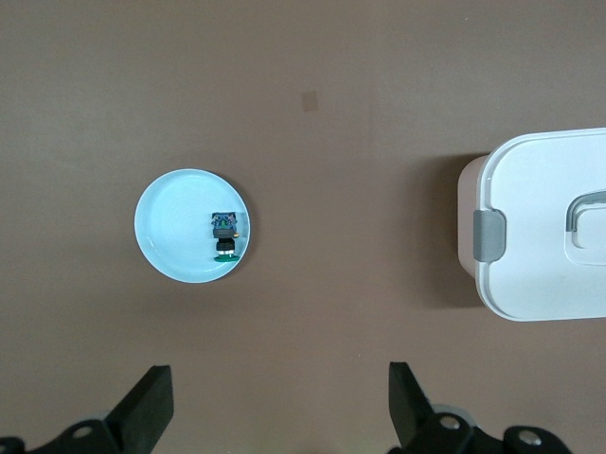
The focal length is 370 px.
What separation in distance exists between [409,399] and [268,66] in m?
0.545

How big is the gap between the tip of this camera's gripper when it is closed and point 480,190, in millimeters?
377

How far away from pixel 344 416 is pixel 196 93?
1.994 ft

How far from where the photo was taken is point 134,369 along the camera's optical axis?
0.646 metres

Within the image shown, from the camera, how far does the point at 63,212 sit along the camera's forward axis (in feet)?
1.963

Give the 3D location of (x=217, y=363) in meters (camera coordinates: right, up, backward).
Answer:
(-0.156, -0.234, -0.644)

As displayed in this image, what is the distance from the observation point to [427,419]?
4.33 inches

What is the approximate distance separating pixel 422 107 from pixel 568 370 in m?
0.529

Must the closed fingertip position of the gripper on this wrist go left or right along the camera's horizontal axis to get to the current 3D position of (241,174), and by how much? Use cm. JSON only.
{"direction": "left", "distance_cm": 9.2}

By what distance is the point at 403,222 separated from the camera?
601mm

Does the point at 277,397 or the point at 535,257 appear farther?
the point at 277,397

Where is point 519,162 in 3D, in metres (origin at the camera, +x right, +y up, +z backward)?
(0.254, 0.082, -0.434)

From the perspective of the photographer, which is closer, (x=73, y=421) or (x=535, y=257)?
(x=535, y=257)

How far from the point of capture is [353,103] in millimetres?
568

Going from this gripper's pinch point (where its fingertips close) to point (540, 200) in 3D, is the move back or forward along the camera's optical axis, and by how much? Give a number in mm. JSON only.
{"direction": "forward", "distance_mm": 277}

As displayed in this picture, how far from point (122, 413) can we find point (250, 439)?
645 mm

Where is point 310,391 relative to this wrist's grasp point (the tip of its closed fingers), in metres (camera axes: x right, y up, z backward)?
(0.018, -0.224, -0.489)

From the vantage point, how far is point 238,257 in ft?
1.937

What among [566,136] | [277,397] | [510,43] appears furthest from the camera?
[277,397]

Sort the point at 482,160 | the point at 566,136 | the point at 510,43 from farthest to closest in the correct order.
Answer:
the point at 510,43, the point at 482,160, the point at 566,136

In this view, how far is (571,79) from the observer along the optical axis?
56.1 centimetres

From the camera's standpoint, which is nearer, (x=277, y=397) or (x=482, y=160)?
(x=482, y=160)

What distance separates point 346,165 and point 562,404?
582 mm

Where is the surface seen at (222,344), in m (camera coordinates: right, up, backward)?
(-0.146, -0.198, -0.638)

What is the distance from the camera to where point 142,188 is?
1.943 feet

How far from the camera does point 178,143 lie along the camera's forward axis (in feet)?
1.901

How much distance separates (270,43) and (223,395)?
1.955ft
